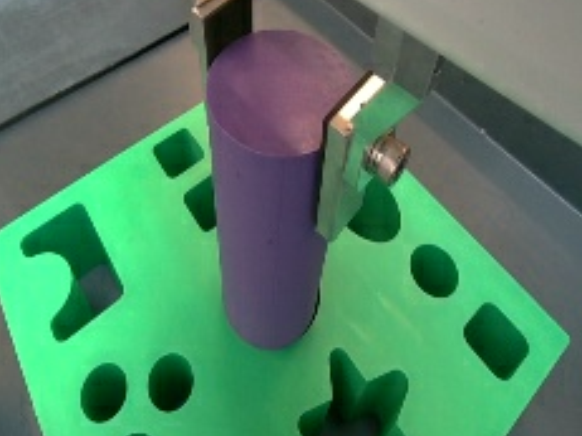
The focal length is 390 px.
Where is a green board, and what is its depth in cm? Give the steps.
Pixel: (154, 417)
Edge pixels: (41, 421), (501, 271)
Span in pixels = √((501 − 41)² + (421 − 271)²) = 484 px
Physical span ≈ 24.5 cm
Distance = focal length × physical span ÷ span in pixels = 390 × 24.5 ÷ 484 = 19.7 cm
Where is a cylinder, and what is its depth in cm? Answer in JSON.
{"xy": [270, 94], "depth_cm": 12.5}
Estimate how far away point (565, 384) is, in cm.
24.2
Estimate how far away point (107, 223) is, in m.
0.232
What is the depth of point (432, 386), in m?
0.190
